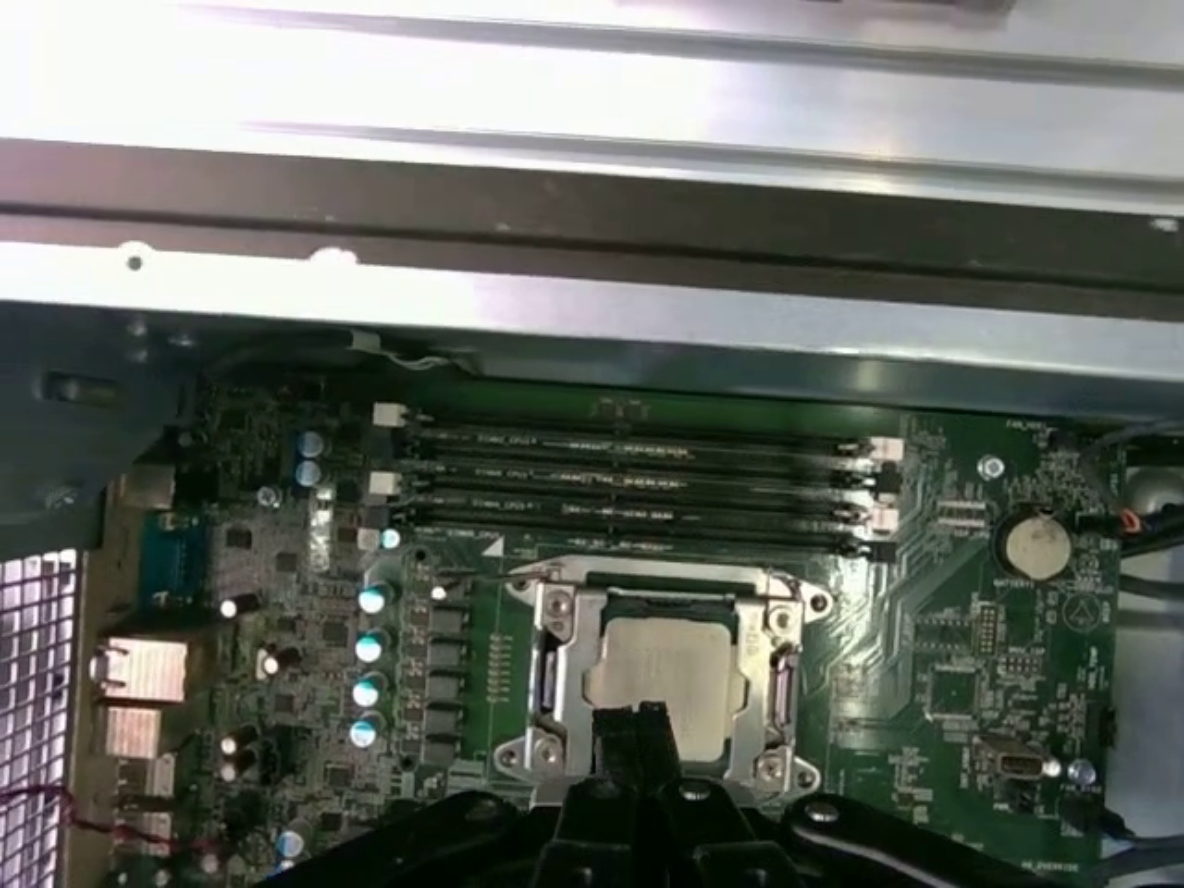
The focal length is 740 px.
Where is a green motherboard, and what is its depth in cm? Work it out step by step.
Position in the image: (948, 665)
Edges: (219, 629), (1114, 623)
Size in pixels = sqrt((1114 - 219)^2 + (629 - 623)^2) = 895 px
Actual size ≈ 28.3 cm
Distance from the camera = focal length * actual size / size in pixels = 740 * 28.3 / 895 = 23.4 cm
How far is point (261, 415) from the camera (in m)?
0.232
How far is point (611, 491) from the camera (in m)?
0.229
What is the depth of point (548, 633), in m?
0.229
